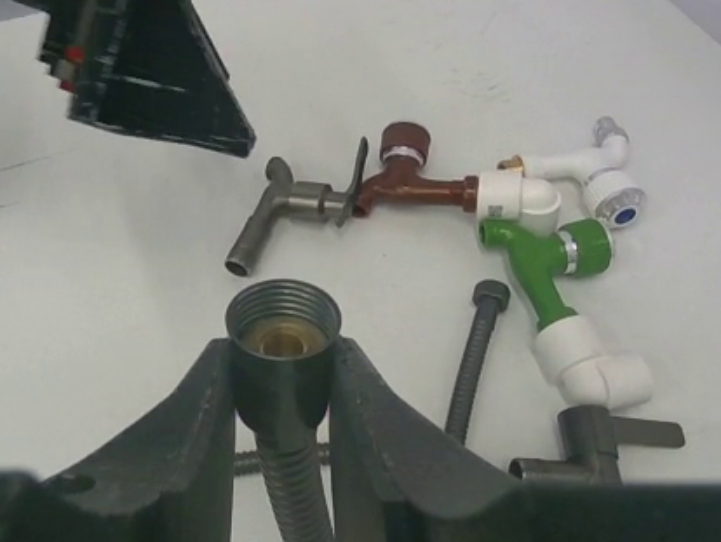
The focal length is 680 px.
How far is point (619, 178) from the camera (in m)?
0.482
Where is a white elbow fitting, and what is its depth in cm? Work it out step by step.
Pixel: (573, 359)
Endpoints: (550, 327), (629, 405)
Size in the image = sqrt((629 - 550)**2 + (405 - 327)**2) = 111 px
Actual size ~ 6.3 cm
Depth = focal length * actual size / size in the image = 680 * 6.3 / 111 = 38.6 cm
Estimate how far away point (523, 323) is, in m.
0.457
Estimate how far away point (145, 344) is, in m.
0.456
